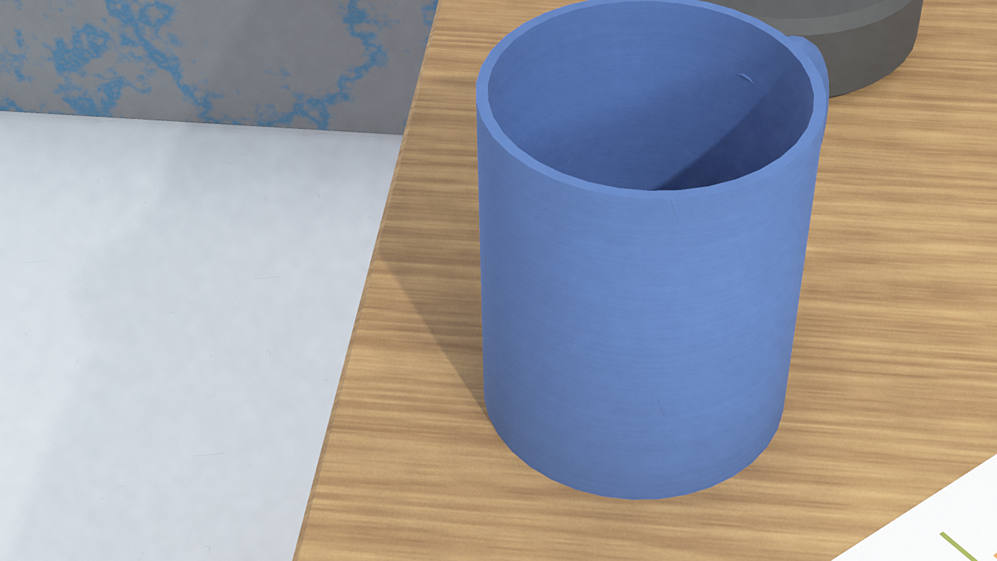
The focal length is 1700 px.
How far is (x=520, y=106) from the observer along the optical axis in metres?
0.460

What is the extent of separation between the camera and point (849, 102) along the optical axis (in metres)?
0.600

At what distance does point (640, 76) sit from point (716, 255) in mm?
83

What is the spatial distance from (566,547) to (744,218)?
10.6cm

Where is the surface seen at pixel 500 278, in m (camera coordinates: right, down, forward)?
(0.001, -0.001, 0.440)

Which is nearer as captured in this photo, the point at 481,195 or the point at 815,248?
the point at 481,195

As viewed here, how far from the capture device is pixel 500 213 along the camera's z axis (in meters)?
0.425

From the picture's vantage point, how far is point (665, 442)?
449 mm

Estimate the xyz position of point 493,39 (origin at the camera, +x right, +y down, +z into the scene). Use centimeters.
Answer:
(-0.2, -9.0, 63.3)

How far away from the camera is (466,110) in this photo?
599mm

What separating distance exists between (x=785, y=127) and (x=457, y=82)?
0.186 metres

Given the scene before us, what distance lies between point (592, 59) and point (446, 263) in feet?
0.327

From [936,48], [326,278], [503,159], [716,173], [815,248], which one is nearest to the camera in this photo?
[503,159]

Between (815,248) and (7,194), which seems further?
(7,194)

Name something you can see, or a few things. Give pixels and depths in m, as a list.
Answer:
- mug (636, 282): 0.412 m

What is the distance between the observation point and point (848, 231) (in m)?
0.548

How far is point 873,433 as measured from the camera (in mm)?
481

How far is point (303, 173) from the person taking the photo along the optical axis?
1.734 metres
